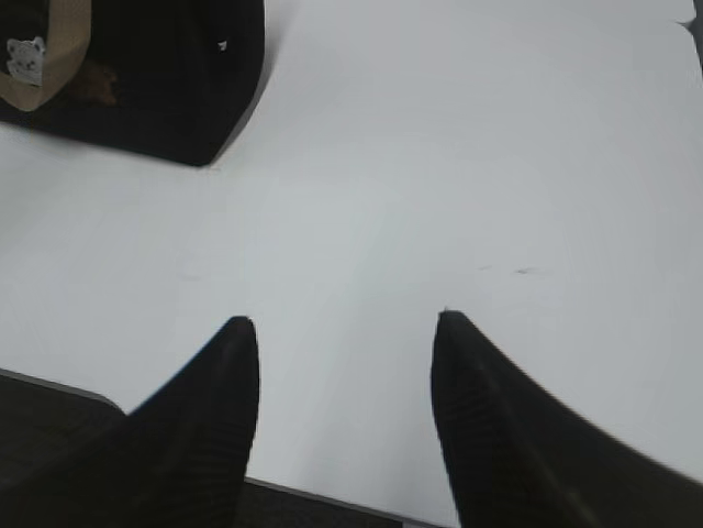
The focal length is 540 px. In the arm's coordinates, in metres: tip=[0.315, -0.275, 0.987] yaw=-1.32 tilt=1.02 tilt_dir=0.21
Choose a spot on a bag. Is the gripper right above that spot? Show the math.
Bag: pixel (165, 83)
Where the gripper would land: (318, 505)
Offset right in the image ≈ -0.113 m
Offset up in the image ≈ 0.259 m
Image right, in the arm's axes = (cos(yaw), sin(yaw)) = (cos(-1.32), sin(-1.32)) = (0.248, -0.969)
Image up, in the arm's axes = (-sin(yaw), cos(yaw)) = (0.969, 0.248)
Move = offset right * image right + offset up * image up = -0.113 * (0.248, -0.969) + 0.259 * (0.969, 0.248) = (0.223, 0.174) m
Goal = tip + move = (0.315, -0.275) + (0.223, 0.174) = (0.538, -0.101) m
Length of the move = sqrt(0.223^2 + 0.174^2) = 0.283 m
Lined up (within 0.02 m)? 0.283 >= 0.02, so no
